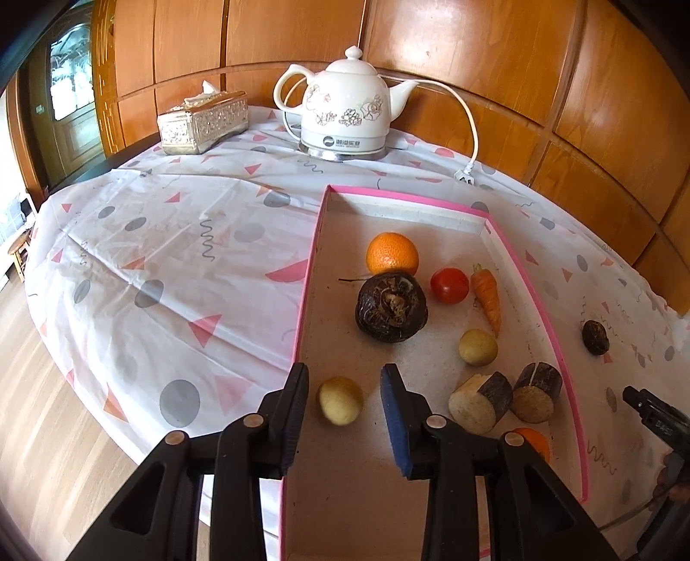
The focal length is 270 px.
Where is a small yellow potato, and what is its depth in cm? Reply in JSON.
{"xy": [341, 400], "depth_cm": 11.8}
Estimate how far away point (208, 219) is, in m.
0.244
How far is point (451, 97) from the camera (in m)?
0.345
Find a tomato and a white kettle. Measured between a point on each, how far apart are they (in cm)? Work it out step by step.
Tomato: pixel (450, 285), depth ≈ 18.3 cm
White kettle: pixel (345, 117), depth ≈ 31.3 cm
Gap in the image plane ≈ 26.1 cm
Depth gap = 31.3 − 18.3 = 13.0 cm
Total distance = √(gap in the image plane² + depth gap²) = √(26.1² + 13.0²) = 29.2 cm
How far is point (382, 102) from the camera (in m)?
0.311
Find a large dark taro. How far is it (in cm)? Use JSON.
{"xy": [391, 307], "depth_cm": 15.4}
